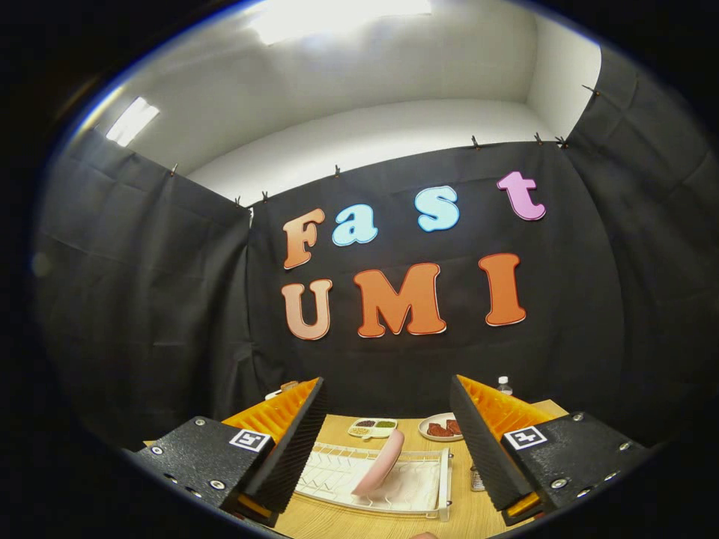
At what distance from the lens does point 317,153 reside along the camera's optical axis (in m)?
1.764

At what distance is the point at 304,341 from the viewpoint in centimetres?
104.0

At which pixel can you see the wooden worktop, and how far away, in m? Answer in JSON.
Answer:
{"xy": [411, 430], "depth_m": 0.649}

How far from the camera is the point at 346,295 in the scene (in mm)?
1012

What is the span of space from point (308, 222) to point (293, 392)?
1.156 metres

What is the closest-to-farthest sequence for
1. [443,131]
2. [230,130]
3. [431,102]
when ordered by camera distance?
[443,131]
[431,102]
[230,130]

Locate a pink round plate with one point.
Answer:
(379,462)

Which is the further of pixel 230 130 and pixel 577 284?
pixel 230 130

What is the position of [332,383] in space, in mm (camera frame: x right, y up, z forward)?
(-127, -557, 943)

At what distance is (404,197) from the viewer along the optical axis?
1055 millimetres

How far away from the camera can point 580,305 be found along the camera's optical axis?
648 mm

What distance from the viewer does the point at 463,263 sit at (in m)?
0.877

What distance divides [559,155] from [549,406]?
1.348 meters

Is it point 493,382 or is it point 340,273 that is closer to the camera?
point 493,382

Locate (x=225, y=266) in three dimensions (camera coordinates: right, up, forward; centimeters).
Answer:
(-69.2, 2.2, 113.2)

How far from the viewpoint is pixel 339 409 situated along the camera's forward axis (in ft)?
2.960

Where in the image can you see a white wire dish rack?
[419, 489]

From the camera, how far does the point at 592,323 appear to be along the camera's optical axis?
60.1 cm

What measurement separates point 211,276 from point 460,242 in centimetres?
114.7

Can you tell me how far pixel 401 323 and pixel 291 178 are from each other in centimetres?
135.6
